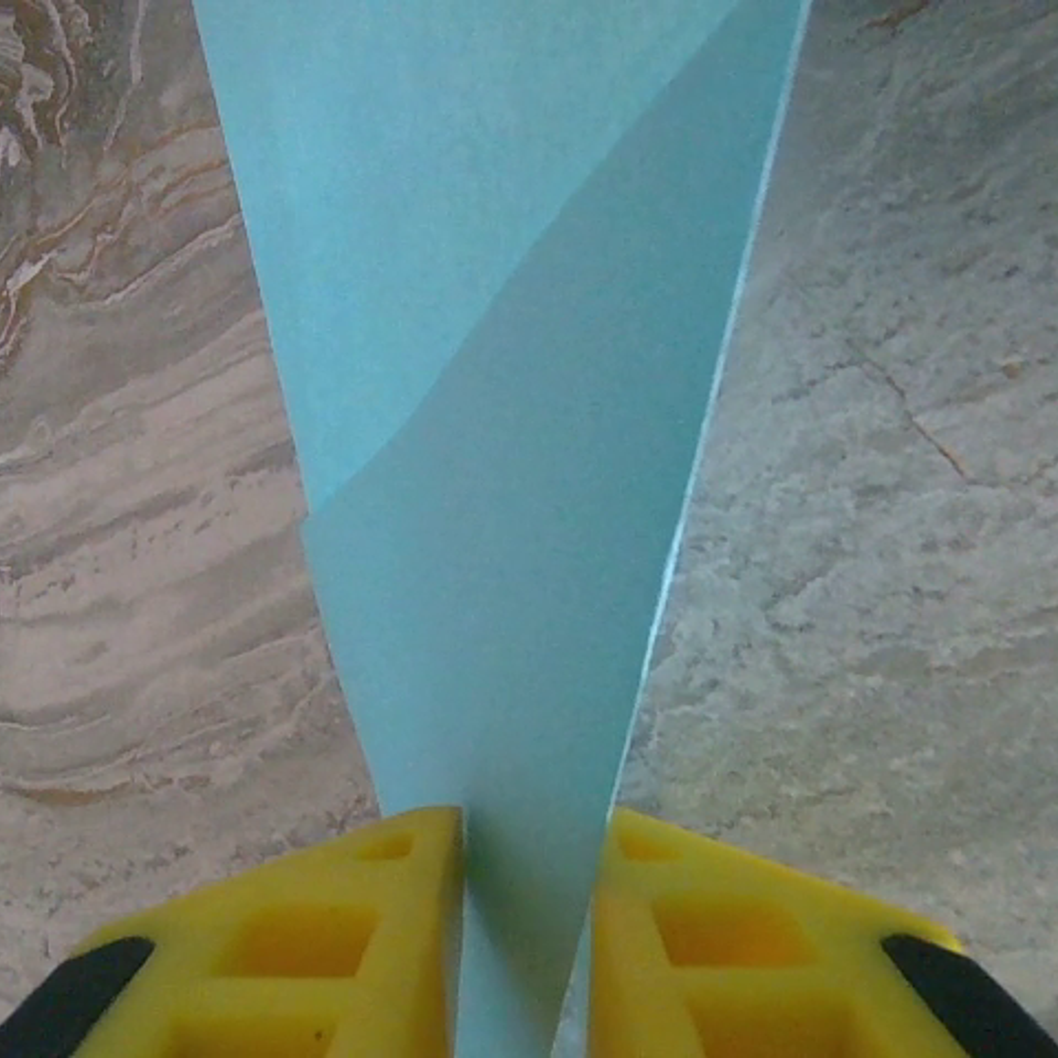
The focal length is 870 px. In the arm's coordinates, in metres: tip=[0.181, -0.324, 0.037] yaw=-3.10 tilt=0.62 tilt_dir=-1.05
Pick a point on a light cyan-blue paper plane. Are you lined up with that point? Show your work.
Light cyan-blue paper plane: pixel (501, 197)
Going straight down, the gripper lands at: (512, 855)
Gap right in the image ≈ -0.003 m
Gap up in the image ≈ 0.076 m
Image right, in the arm's axes = (cos(yaw), sin(yaw)) = (cos(-3.10), sin(-3.10)) = (-0.999, -0.042)
Image up, in the arm's axes = (-sin(yaw), cos(yaw)) = (0.042, -0.999)
Move = gap right · image right + gap up · image up = -0.003 · (-0.999, -0.042) + 0.076 · (0.042, -0.999) = (0.006, -0.076) m
Goal = tip + move = (0.181, -0.324) + (0.006, -0.076) = (0.187, -0.400) m
Distance to move = √(0.006² + (-0.076)²) = 0.076 m
Lined up (within 0.02 m)? 0.076 ≥ 0.02, so no
